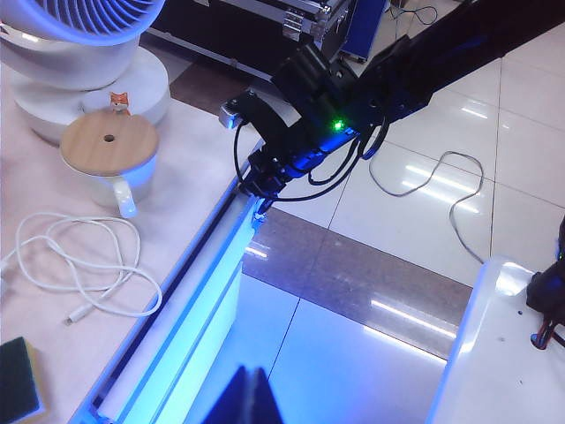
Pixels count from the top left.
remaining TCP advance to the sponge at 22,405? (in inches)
5.8 inches
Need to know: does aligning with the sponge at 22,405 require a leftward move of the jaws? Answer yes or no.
yes
